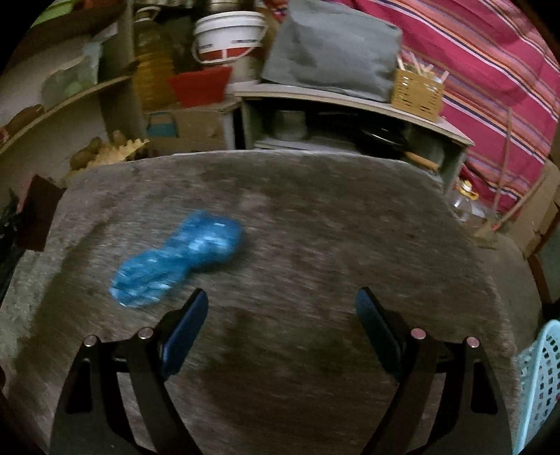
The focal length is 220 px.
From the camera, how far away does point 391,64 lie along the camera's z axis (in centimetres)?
44.6

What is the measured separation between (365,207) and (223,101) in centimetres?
61.7

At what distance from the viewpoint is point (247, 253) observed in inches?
7.68

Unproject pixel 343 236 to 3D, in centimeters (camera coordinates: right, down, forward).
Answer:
(6.2, 0.6, 20.8)

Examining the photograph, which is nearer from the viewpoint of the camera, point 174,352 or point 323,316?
point 174,352

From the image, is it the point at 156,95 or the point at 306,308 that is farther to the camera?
the point at 156,95

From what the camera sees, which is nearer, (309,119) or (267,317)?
(267,317)

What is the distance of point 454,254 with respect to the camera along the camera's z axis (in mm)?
184

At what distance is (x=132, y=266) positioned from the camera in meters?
0.15

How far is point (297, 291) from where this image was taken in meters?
0.17

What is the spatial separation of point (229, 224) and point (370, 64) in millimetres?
658

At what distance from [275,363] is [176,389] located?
75 mm

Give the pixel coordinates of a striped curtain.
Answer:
[490,70]

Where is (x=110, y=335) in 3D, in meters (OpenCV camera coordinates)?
(-0.148, 0.091, 0.126)

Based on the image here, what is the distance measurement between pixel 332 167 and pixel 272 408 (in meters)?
0.30

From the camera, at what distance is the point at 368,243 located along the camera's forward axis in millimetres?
201

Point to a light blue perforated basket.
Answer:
(539, 377)

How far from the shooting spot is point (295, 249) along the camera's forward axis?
0.20 m

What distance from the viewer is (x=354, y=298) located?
16.1 cm
